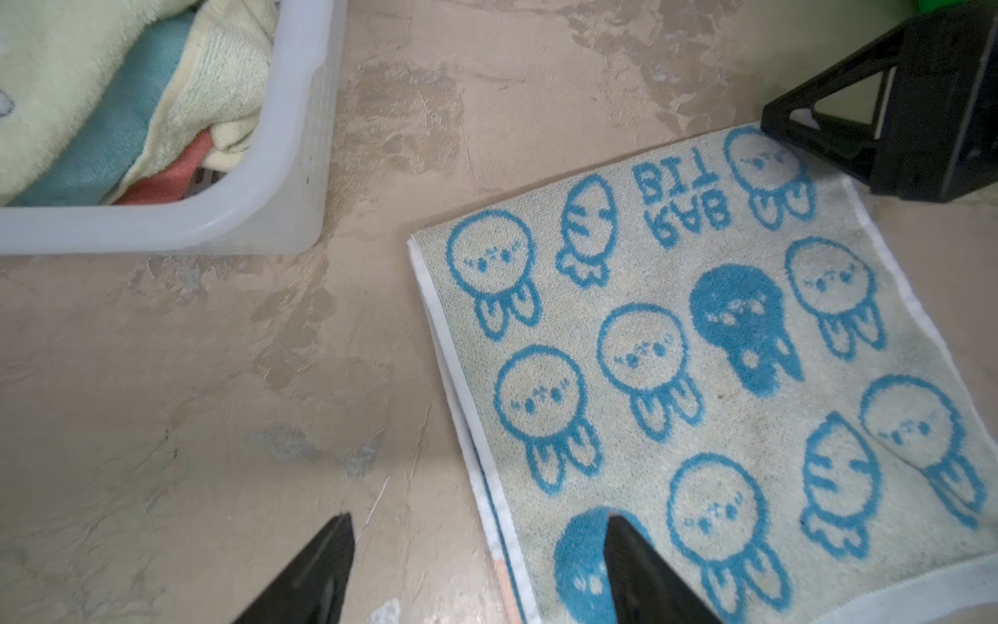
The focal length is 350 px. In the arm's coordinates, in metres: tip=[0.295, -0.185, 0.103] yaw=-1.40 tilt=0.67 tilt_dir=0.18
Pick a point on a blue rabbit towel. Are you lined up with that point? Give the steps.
Blue rabbit towel: pixel (698, 369)
Where the gripper would land if lowered vertically: (477, 442)
Offset right in the picture ≈ 0.121 m
Offset up in the picture ≈ 0.034 m
Picture right, in the arm's axes = (cos(yaw), sin(yaw)) = (cos(-1.40), sin(-1.40)) = (0.170, -0.985)
Picture up, in the arm's axes = (-sin(yaw), cos(yaw)) = (0.985, 0.170)
Move = offset right * picture right + offset up * picture up = 0.121 * (0.170, -0.985) + 0.034 * (0.985, 0.170) = (0.054, -0.113) m
Goal = tip + move = (0.295, -0.185) + (0.054, -0.113) = (0.349, -0.298) m
Length of the move = sqrt(0.054^2 + (-0.113)^2) = 0.125 m
Lined up (within 0.02 m)? 0.125 >= 0.02, so no
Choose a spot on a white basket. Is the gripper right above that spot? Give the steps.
White basket: pixel (258, 213)
Where the gripper would land if lowered vertically: (477, 442)
Offset right in the picture ≈ -0.066 m
Offset up in the picture ≈ 0.077 m
Picture right, in the arm's axes = (cos(yaw), sin(yaw)) = (cos(-1.40), sin(-1.40)) = (0.170, -0.985)
Picture up, in the arm's axes = (-sin(yaw), cos(yaw)) = (0.985, 0.170)
Move = offset right * picture right + offset up * picture up = -0.066 * (0.170, -0.985) + 0.077 * (0.985, 0.170) = (0.065, 0.078) m
Goal = tip + move = (0.295, -0.185) + (0.065, 0.078) = (0.360, -0.107) m
Length of the move = sqrt(0.065^2 + 0.078^2) = 0.102 m
Lined up (within 0.02 m)? 0.102 >= 0.02, so no
